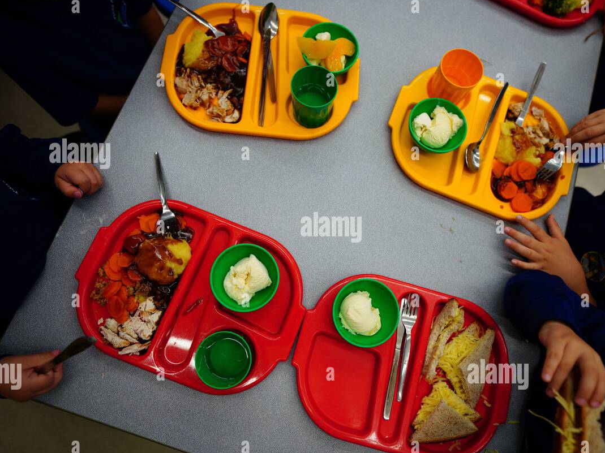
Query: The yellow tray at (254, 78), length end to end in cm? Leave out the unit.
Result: 35
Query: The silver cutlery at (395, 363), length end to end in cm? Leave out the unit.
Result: 19
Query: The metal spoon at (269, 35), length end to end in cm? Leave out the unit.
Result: 17
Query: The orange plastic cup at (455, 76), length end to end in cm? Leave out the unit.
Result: 11
